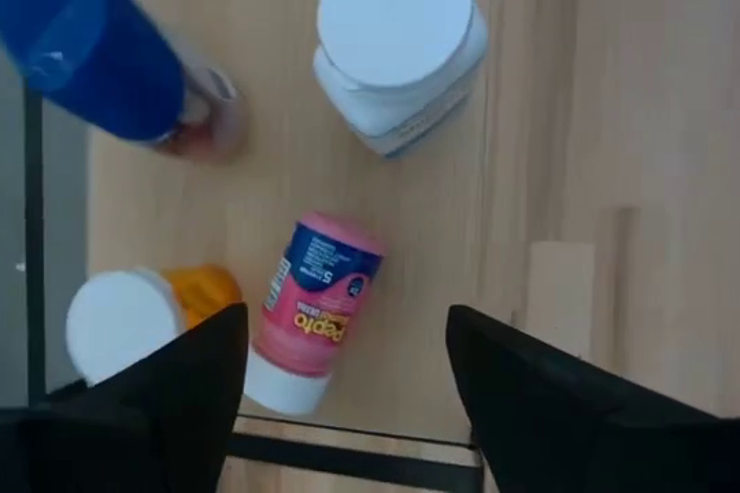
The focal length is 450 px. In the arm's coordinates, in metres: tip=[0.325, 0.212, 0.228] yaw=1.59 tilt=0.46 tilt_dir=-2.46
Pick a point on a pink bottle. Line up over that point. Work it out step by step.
Pink bottle: at (311, 314)
Going straight down, the gripper lands at: (400, 295)
Gap right in the picture ≈ -0.029 m
Gap up in the picture ≈ -0.004 m
Picture right, in the arm's axes = (cos(yaw), sin(yaw)) = (cos(1.59), sin(1.59)) = (-0.019, 1.000)
Picture up, in the arm's axes = (-sin(yaw), cos(yaw)) = (-1.000, -0.019)
Move = gap right × picture right + gap up × picture up = -0.029 × (-0.019, 1.000) + (-0.004) × (-1.000, -0.019) = (0.005, -0.029) m
New position = tip + move = (0.325, 0.212) + (0.005, -0.029) = (0.330, 0.183) m
Distance to move = √(0.005² + (-0.029)²) = 0.029 m
Lined up before moving (within 0.02 m)? 0.029 ≥ 0.02, so no
